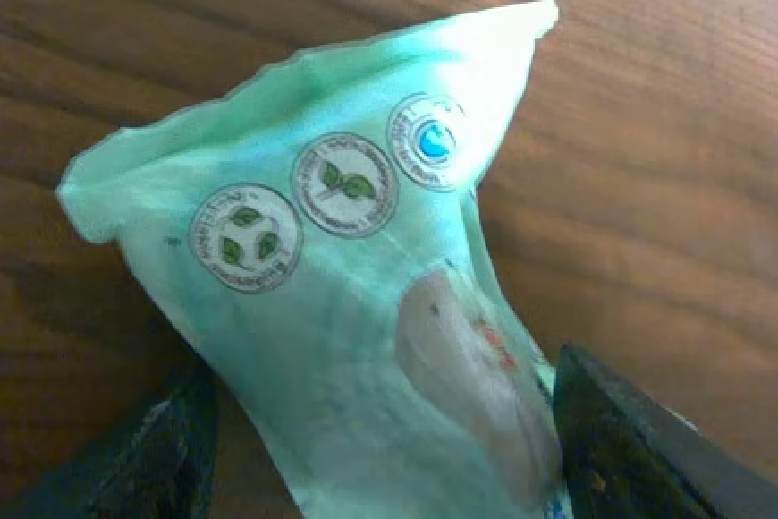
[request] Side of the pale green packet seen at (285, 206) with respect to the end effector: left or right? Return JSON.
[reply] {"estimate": "left"}
